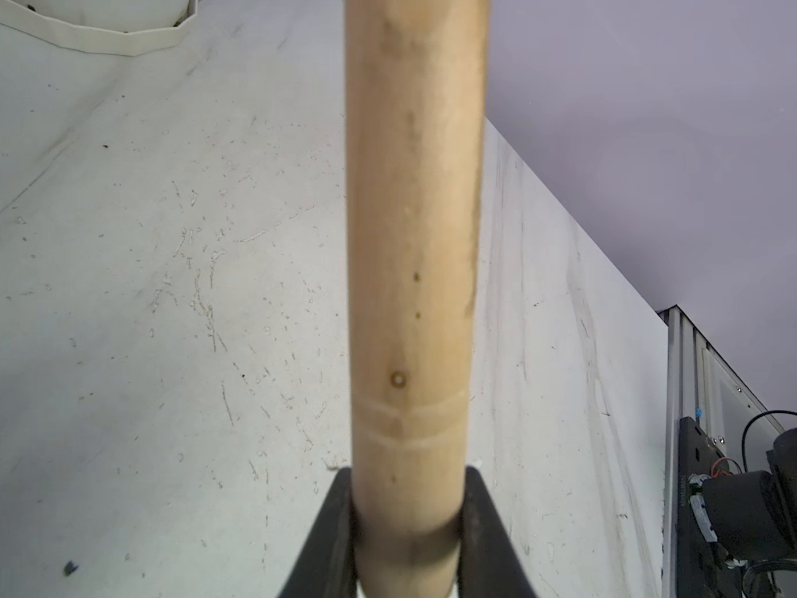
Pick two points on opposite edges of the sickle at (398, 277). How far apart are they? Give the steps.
True span ≈ 2.0 cm
Edges: (348, 277), (477, 277)
Span in the image = 477 - 348 = 129 px
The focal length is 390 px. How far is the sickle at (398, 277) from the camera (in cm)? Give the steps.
Distance = focal length × true span / span in the image = 390 × 2.0 / 129 = 6.0 cm
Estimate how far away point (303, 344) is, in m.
0.236
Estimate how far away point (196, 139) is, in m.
0.264
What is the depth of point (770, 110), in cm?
44.9
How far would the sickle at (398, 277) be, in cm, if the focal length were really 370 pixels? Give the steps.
Distance = focal length × true span / span in the image = 370 × 2.0 / 129 = 5.7 cm
